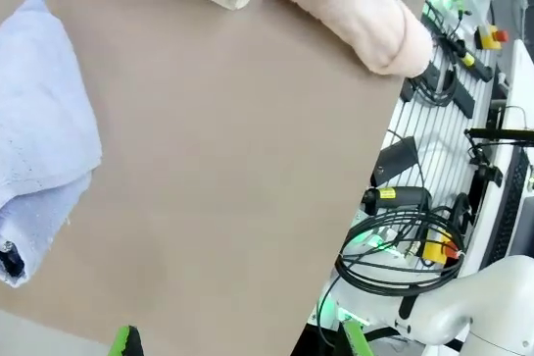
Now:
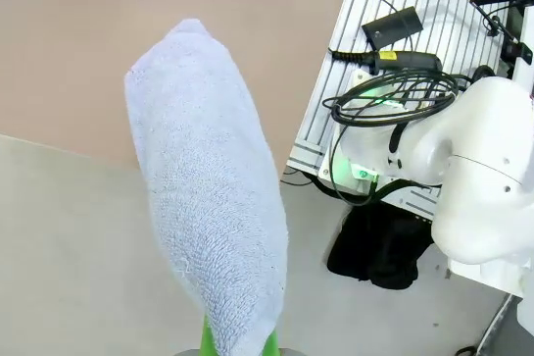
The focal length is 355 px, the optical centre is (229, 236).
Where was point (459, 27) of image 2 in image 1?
[445, 154]
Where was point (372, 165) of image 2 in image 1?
[367, 316]
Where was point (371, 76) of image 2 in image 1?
[367, 215]
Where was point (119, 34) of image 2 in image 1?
[126, 170]
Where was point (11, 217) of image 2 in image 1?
out of view
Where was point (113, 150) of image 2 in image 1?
[105, 327]
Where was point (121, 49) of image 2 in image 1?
[127, 193]
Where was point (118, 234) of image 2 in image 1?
[44, 331]
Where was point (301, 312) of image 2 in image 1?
out of view
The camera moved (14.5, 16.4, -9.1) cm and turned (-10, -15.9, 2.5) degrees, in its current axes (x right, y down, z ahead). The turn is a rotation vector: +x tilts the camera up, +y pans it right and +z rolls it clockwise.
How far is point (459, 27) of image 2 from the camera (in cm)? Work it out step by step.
Match in image 1: (445, 154)
Lens distortion: too large to triangulate
Estimated depth ~ 62.1 cm
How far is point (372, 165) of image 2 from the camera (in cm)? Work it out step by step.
Match in image 1: (367, 316)
Lens distortion: too large to triangulate
Estimated depth ~ 60.8 cm
